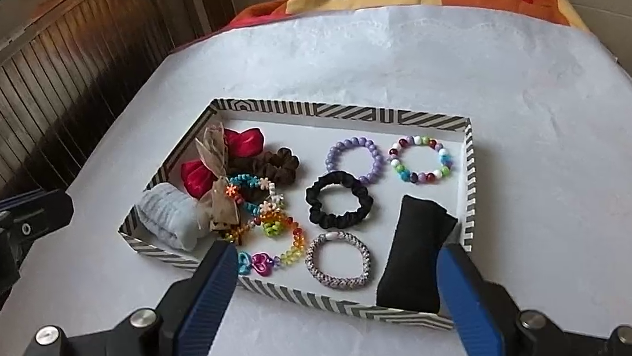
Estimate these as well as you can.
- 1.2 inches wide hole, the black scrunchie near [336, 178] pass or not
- Nope.
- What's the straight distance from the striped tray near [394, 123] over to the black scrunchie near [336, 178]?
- Approximately 4 inches.
